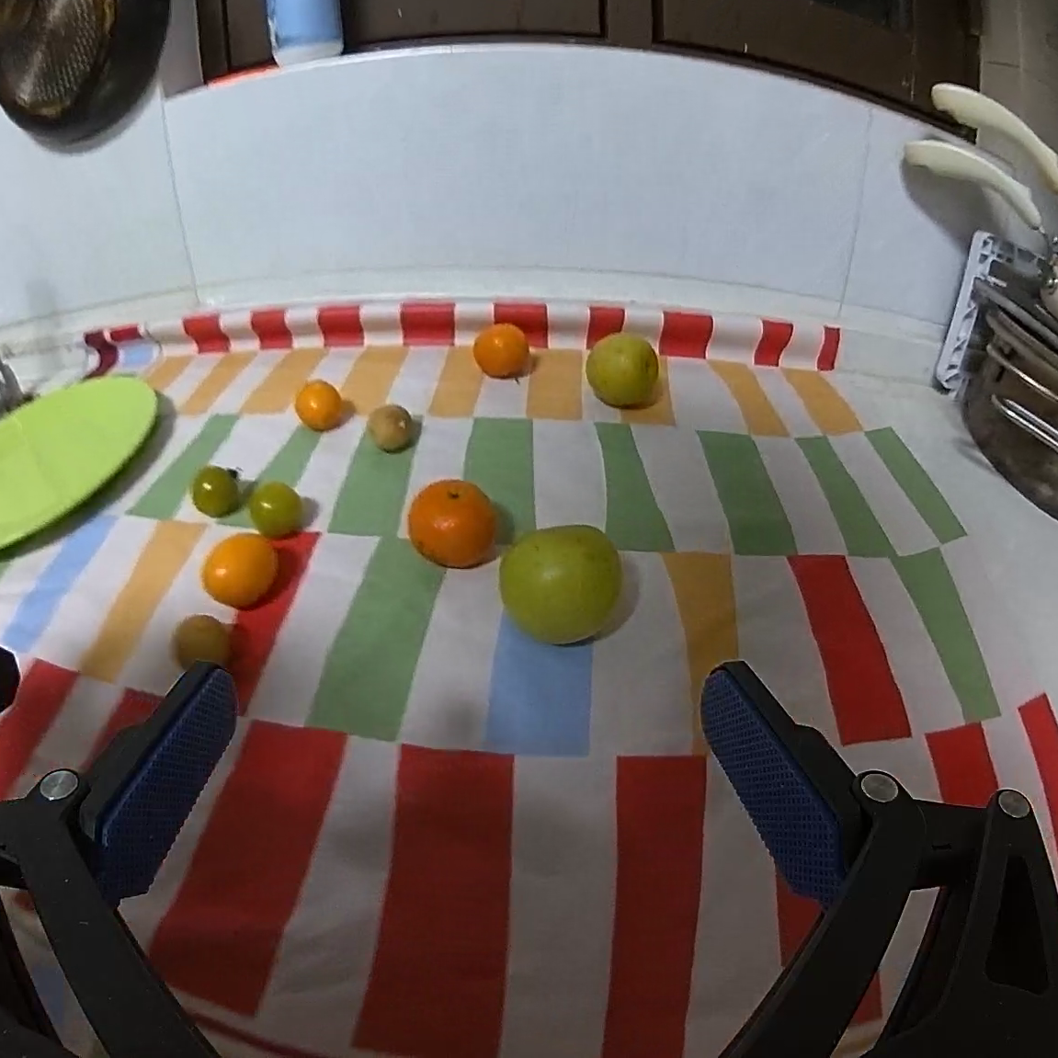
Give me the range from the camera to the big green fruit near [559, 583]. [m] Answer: 0.208 m.
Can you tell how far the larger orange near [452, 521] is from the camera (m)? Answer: 0.251 m.
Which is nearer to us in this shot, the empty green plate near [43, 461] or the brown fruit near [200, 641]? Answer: The brown fruit.
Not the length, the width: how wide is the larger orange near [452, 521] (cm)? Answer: 4.2 cm.
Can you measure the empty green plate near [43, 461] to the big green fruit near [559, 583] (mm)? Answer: 396 mm.
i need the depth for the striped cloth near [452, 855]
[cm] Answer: 16.2 cm.
